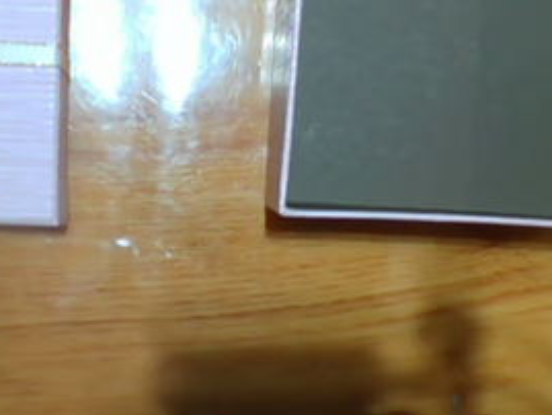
### What distance is the point at column 380, row 356 from the camera at? I need it in m.
0.435 m

### What distance is the point at column 267, row 196 from the camera at? I need it in m.
0.418 m

### What distance is the point at column 468, row 364 from the camera at? I need it in m.
0.440 m

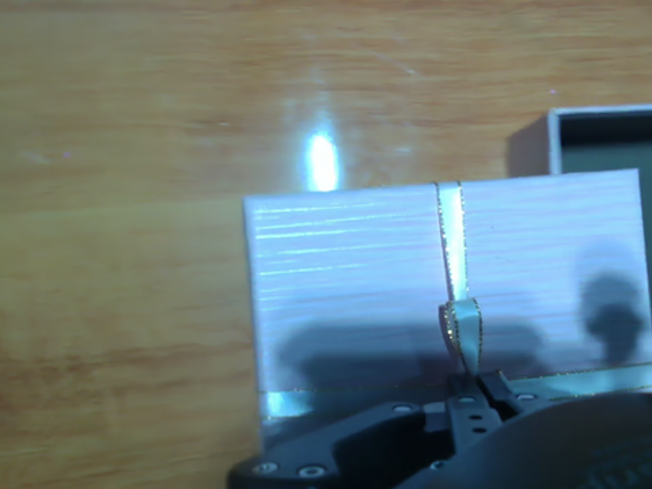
### What distance is the point at column 56, row 61 from the camera at? I need it in m.
0.361 m

### What distance is the point at column 395, row 319 from the camera at? I need it in m.
0.175 m

### What distance is the point at column 171, row 101 from the camera at? I need it in m.
0.361 m

